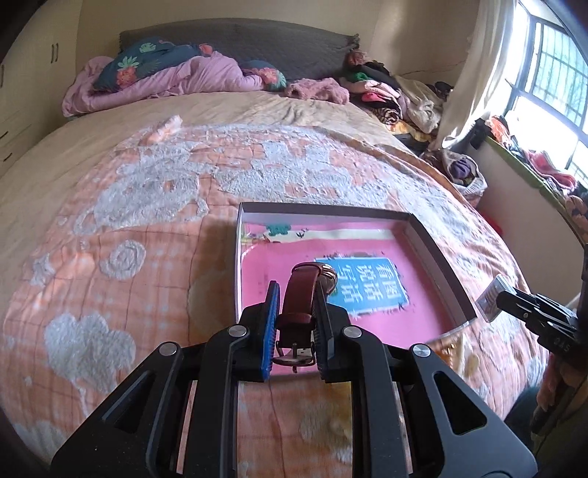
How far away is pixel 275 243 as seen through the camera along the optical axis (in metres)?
0.308

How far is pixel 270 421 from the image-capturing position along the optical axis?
0.151 metres

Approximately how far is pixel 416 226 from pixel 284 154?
339 millimetres

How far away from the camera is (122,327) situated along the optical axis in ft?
0.582

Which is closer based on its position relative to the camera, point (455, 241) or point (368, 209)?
point (368, 209)

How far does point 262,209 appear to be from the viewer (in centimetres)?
32.0

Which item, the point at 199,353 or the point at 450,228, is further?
the point at 450,228

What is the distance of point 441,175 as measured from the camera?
0.619 m

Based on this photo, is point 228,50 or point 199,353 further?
point 228,50

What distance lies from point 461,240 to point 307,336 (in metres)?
0.494

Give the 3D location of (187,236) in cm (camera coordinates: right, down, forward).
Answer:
(-14.2, 0.3, 28.1)

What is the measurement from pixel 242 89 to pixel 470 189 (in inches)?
62.41

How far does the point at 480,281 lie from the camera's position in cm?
32.0

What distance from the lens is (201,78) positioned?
3.261 feet

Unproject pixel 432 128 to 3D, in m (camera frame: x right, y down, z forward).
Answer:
(1.046, -0.793, 1.337)

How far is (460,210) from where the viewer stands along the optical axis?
49.7cm

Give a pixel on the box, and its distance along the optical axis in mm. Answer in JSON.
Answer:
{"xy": [434, 250], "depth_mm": 318}

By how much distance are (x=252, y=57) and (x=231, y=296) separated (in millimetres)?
1886

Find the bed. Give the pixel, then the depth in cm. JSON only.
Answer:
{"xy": [129, 235], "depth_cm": 25.8}
